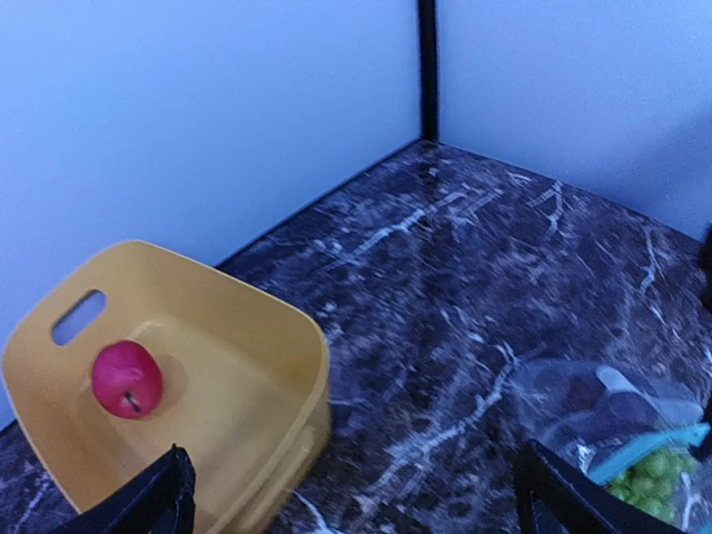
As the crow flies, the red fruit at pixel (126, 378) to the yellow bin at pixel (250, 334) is 5.1 in.
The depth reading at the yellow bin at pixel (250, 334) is 13.1 in.
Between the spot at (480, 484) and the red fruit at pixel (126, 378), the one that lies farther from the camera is the red fruit at pixel (126, 378).
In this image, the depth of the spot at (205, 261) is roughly 20.2 in.
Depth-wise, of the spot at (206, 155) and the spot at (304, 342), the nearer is the spot at (304, 342).
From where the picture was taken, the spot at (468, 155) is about 26.9 in away.
